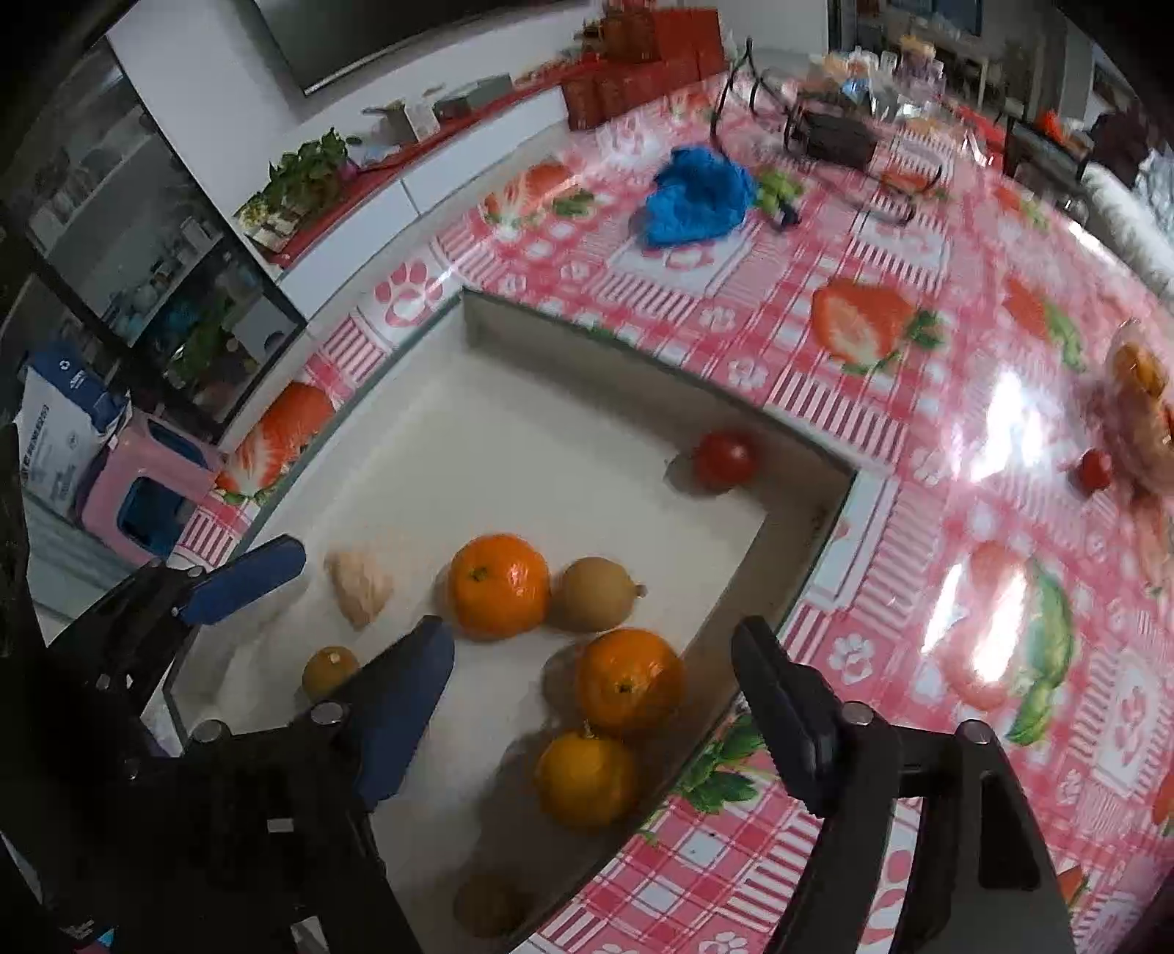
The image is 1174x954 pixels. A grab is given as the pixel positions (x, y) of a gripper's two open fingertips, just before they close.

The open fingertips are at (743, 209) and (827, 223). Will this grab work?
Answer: No

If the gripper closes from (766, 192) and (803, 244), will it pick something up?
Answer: Yes

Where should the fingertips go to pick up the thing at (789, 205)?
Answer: [[776, 190], [792, 247]]

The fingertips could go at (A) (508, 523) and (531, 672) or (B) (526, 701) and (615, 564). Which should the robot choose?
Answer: A

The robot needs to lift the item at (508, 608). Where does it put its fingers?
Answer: [[470, 661], [553, 531]]

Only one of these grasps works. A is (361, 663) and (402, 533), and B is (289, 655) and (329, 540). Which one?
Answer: A

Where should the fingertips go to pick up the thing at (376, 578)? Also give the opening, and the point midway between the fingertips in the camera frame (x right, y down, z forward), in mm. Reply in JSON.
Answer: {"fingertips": [[352, 649], [391, 539]], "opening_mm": 53, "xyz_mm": [-97, 41, 179]}

